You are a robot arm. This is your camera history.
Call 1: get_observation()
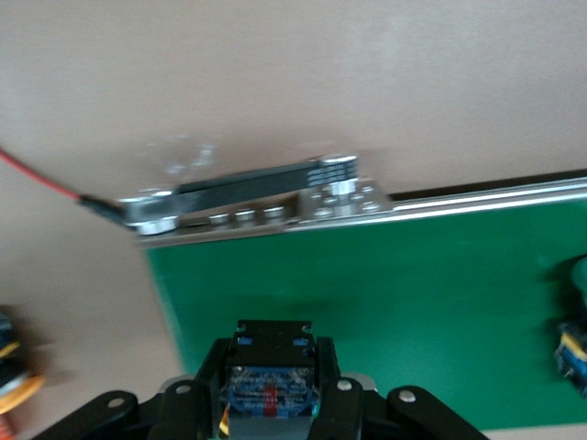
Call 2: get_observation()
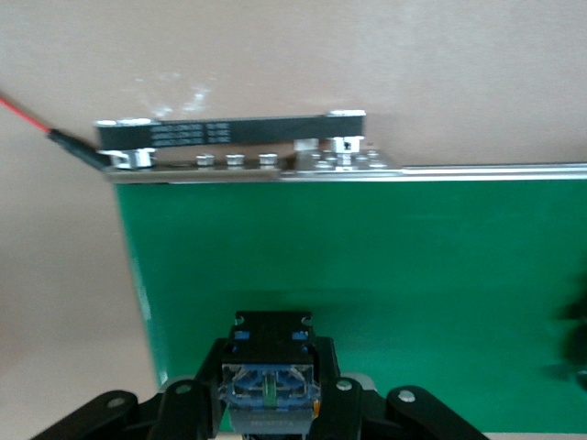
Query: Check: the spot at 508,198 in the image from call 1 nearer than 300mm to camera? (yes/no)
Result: yes
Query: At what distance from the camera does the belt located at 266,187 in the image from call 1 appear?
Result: Somewhere near 189mm.
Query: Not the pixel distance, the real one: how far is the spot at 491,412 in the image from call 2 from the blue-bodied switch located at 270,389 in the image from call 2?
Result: Looks like 140mm.
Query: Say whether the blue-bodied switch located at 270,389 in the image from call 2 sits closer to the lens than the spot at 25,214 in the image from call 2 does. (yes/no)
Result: yes
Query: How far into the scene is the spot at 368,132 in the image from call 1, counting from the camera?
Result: I'd say 225mm.
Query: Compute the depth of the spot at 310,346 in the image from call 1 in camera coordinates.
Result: Maybe 143mm.
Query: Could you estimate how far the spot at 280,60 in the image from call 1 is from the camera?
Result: 212mm.
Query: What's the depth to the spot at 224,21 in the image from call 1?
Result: It's 205mm away.
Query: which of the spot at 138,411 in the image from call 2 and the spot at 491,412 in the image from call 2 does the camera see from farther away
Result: The spot at 491,412 in the image from call 2, I'd say.
